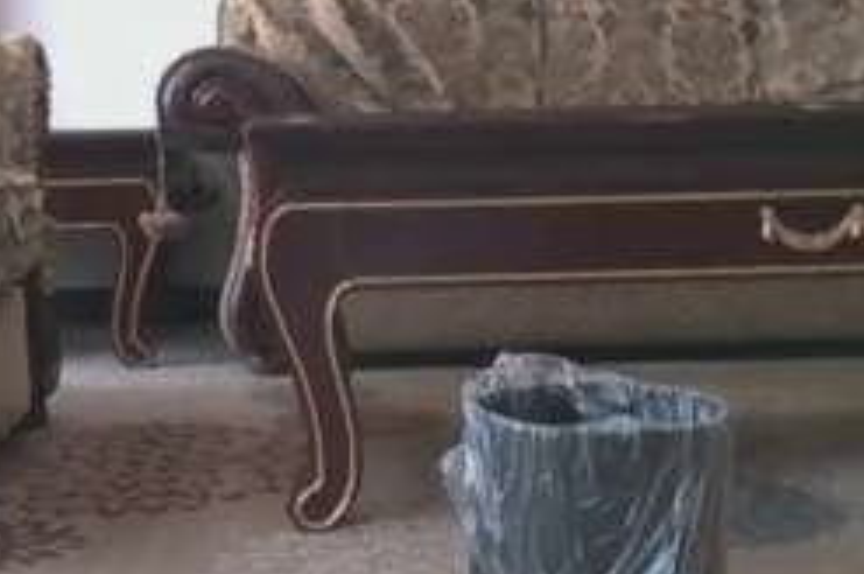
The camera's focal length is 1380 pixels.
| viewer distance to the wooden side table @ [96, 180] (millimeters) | 2859 |
